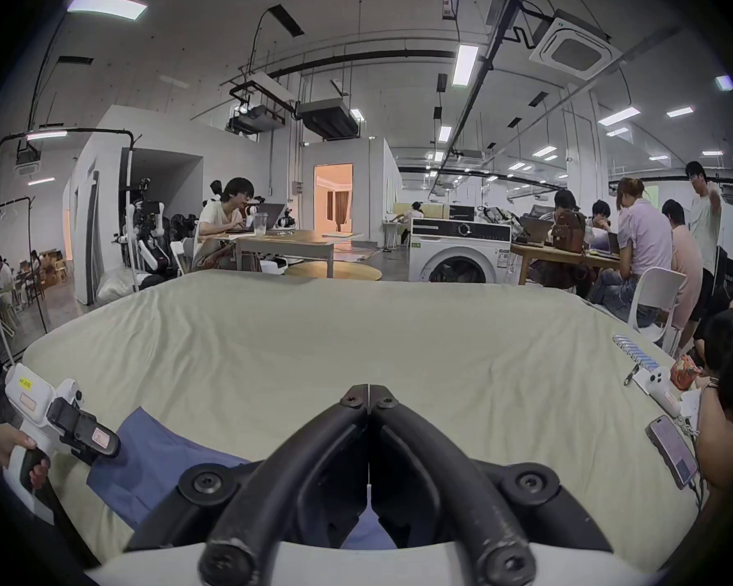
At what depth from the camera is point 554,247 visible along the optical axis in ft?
3.920

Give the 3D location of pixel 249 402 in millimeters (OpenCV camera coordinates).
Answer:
(-175, 165, 300)

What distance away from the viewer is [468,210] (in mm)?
6754

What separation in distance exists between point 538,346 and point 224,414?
0.626m

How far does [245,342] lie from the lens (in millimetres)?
462

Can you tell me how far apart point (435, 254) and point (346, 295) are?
2.205ft

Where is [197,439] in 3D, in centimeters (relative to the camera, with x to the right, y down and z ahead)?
(-22.0, 19.4, 21.4)

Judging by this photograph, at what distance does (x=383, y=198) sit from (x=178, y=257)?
17.331 ft

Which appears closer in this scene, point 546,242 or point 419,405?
point 419,405

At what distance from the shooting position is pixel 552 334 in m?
0.486

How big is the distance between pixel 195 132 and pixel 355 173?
13.434ft

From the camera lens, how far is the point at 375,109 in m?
6.353

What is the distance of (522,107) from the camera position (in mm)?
4844

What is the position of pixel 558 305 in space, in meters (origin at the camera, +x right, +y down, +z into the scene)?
(0.721, 0.054, 0.685)

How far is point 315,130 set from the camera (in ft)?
15.500

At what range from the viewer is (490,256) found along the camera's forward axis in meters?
1.192

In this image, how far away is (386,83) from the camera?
194.90 inches

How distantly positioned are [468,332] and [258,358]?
475 mm

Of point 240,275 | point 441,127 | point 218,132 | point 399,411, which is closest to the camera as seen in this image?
point 399,411

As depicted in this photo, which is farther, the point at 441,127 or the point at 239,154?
the point at 441,127

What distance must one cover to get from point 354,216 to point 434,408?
243.79 inches

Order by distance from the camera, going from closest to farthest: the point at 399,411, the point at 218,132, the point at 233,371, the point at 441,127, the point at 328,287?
the point at 399,411 → the point at 233,371 → the point at 328,287 → the point at 218,132 → the point at 441,127
